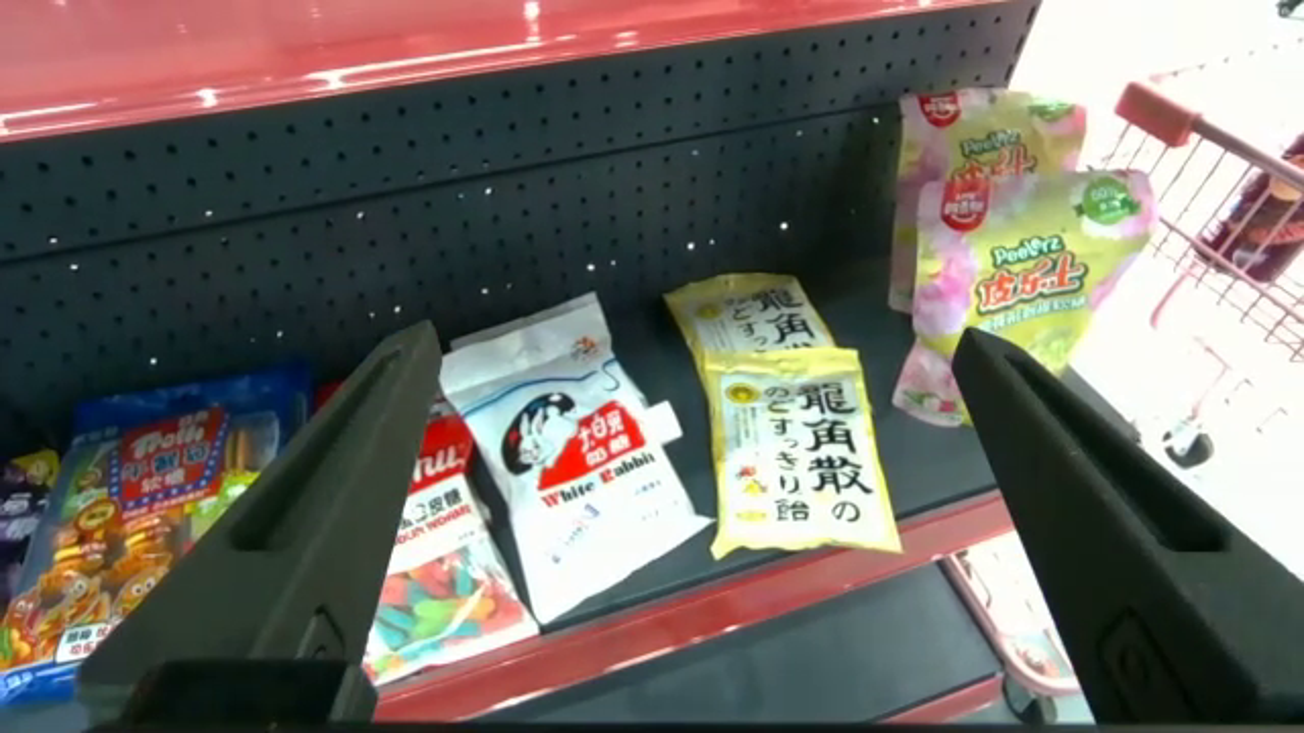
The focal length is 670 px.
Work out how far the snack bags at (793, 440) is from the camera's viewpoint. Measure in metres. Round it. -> 0.52 m.
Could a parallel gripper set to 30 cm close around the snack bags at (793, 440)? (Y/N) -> Y.
